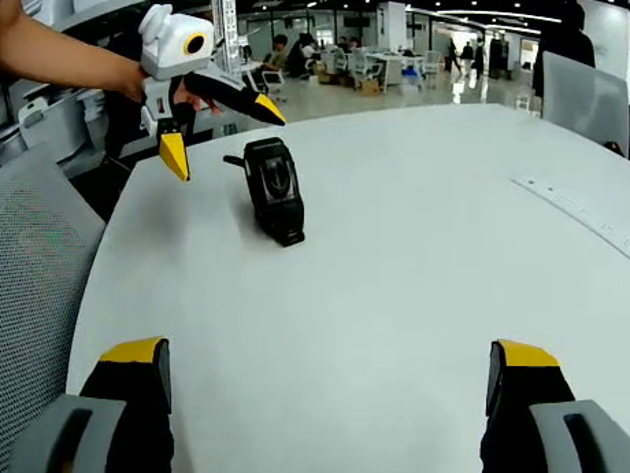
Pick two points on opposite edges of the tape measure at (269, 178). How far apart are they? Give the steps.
Actual size ≈ 11.3 cm
Edge pixels: (251, 143), (301, 240)
Size in the image = √((301 − 251)² + (240 − 143)²) = 109 px
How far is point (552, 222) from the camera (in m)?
0.270
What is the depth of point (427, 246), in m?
0.261
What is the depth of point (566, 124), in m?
0.769
